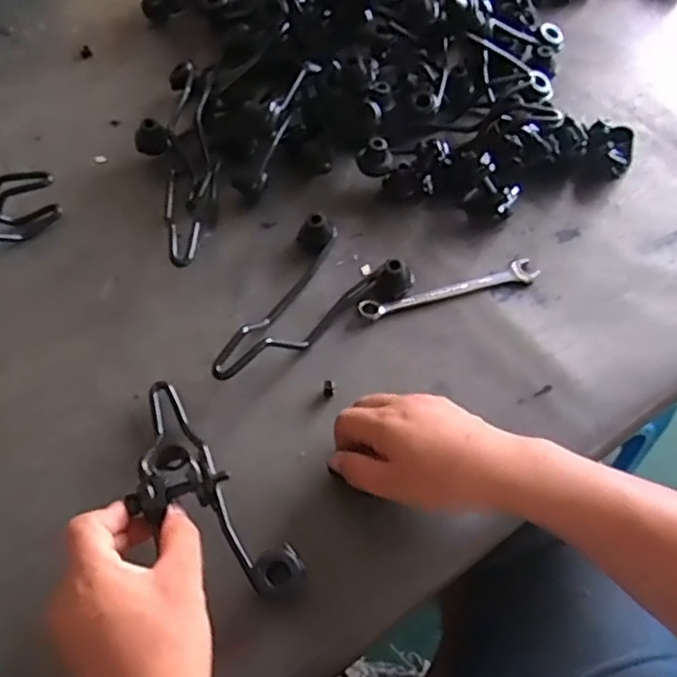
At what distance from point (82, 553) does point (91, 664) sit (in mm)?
60

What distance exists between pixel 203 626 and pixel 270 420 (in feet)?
0.571

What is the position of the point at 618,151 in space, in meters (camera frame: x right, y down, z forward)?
(0.278, -0.185, 0.643)

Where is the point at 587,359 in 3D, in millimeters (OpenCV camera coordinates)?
(213, 18, 555)

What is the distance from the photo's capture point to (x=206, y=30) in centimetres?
81.1

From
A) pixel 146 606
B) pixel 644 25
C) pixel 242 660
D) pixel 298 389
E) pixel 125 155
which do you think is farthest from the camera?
pixel 644 25

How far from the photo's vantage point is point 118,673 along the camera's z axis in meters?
0.351

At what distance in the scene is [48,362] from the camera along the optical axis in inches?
21.89

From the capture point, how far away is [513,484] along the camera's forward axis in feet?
1.333

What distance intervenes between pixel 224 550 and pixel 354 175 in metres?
0.394

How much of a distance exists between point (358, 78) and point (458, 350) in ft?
0.900

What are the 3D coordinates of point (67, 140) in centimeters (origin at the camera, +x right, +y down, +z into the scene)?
(-29.2, -21.3, 69.9)

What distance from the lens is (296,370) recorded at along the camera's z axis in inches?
21.31

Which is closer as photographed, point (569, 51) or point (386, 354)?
point (386, 354)

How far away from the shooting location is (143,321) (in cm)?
57.4

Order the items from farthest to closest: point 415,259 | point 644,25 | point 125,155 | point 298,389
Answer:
point 644,25
point 125,155
point 415,259
point 298,389

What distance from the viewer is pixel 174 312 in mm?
581

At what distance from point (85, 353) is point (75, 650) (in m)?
0.267

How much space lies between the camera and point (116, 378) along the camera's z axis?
54.6cm

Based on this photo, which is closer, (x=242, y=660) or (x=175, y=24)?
(x=242, y=660)

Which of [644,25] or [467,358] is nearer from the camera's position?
[467,358]

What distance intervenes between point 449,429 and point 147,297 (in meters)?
0.305

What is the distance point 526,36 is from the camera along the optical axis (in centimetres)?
72.9
